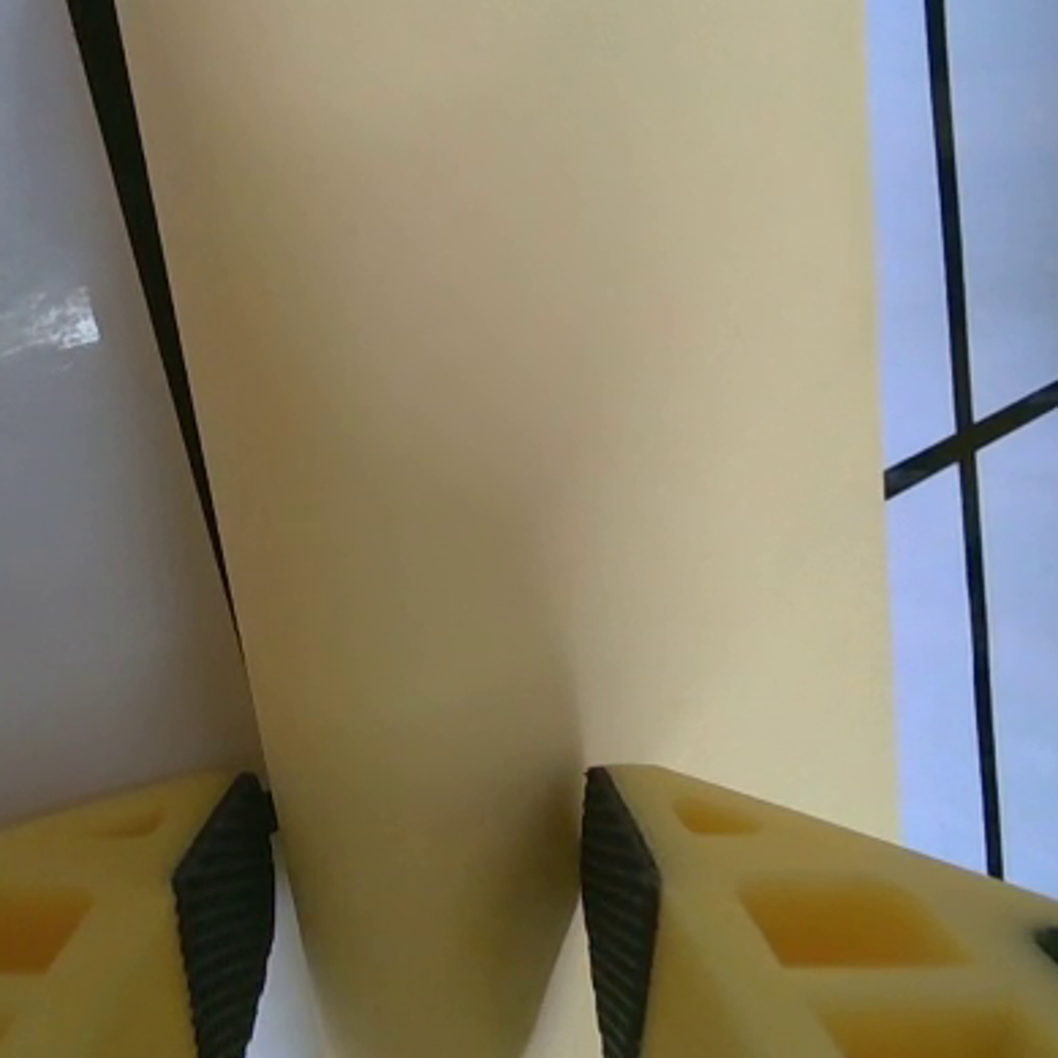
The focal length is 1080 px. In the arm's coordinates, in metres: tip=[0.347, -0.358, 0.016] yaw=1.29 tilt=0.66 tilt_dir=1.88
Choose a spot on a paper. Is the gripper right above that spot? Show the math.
Paper: at (490, 308)
Spot straight below the gripper: (400, 798)
Error right in the picture ≈ 0.010 m
Error up in the picture ≈ 0.045 m
Picture right, in the arm's axes = (cos(yaw), sin(yaw)) = (cos(1.29), sin(1.29)) = (0.277, 0.961)
Picture up, in the arm's axes = (-sin(yaw), cos(yaw)) = (-0.961, 0.277)
Move = error right × picture right + error up × picture up = 0.010 × (0.277, 0.961) + 0.045 × (-0.961, 0.277) = (-0.040, 0.022) m
Target = tip + move = (0.347, -0.358) + (-0.040, 0.022) = (0.307, -0.336) m
Length of the move = √((-0.040)² + 0.022²) = 0.046 m
Lined up (within 0.02 m)? 0.046 ≥ 0.02, so no
